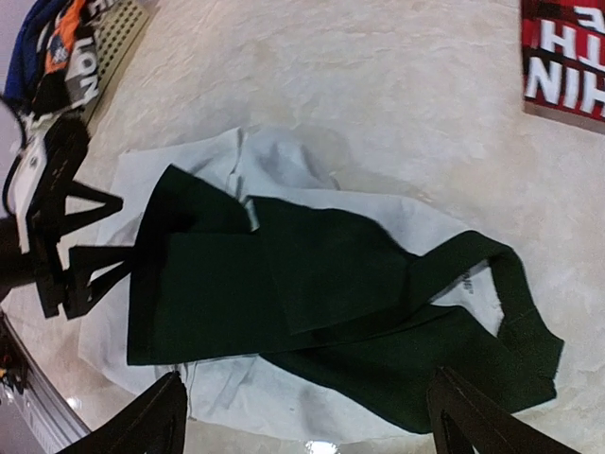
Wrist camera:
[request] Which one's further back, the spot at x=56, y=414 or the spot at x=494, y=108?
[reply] the spot at x=56, y=414
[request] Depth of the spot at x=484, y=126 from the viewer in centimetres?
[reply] 21.5cm
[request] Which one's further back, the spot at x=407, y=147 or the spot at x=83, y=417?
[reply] the spot at x=83, y=417
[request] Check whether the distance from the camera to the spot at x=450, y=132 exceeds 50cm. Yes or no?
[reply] no
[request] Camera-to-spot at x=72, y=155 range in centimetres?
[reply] 16.1cm
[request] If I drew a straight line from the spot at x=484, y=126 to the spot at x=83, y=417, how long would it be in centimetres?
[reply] 53.1cm
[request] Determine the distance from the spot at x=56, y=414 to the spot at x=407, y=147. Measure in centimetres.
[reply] 55.4cm
